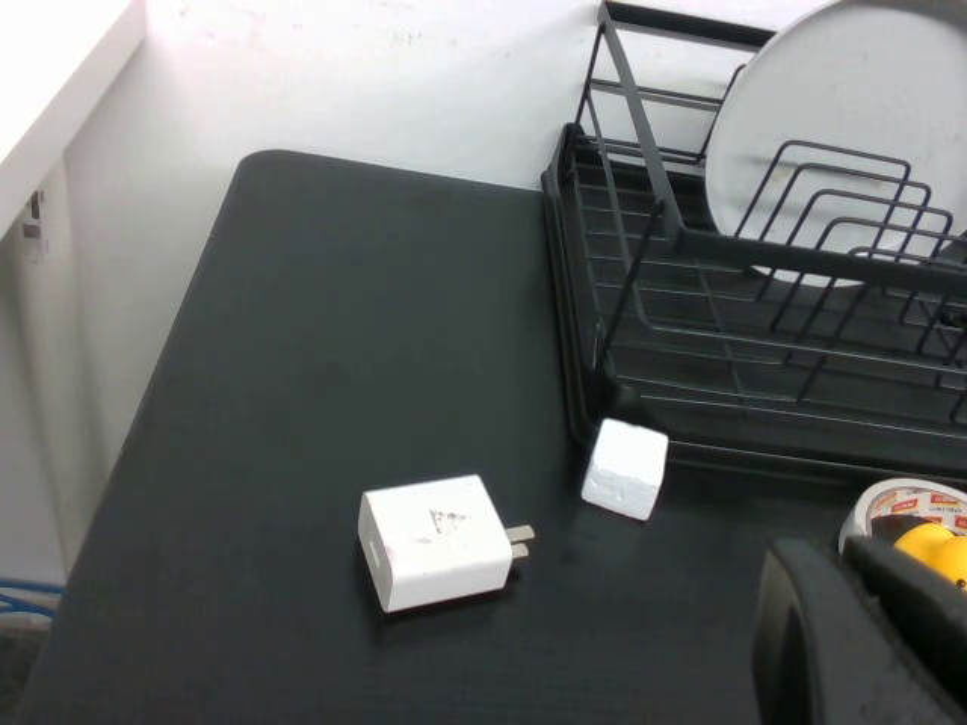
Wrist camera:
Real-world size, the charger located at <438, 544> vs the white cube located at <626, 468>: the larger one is the charger.
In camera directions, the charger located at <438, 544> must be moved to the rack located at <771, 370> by 18.6 cm to the right, 7.3 cm up and 15.2 cm forward.
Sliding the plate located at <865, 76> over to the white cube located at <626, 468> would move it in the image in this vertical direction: down.
